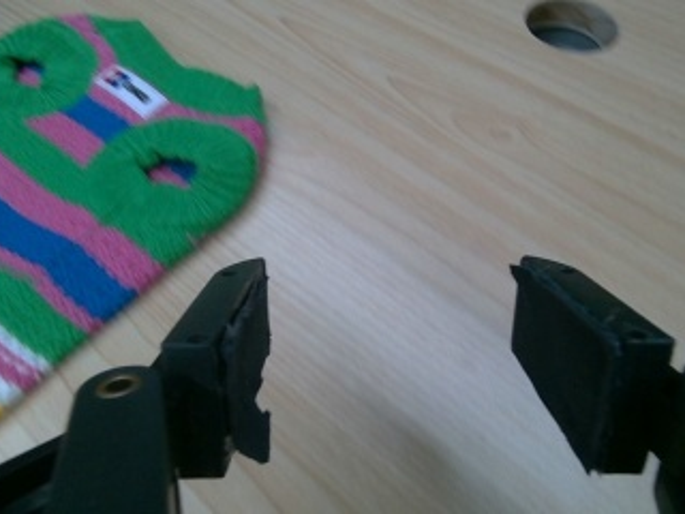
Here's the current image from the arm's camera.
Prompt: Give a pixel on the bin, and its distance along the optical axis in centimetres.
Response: I'd need a view that shows the bin, and this one doesn't.

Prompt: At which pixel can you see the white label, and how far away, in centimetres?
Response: 129,91, 22.0 cm

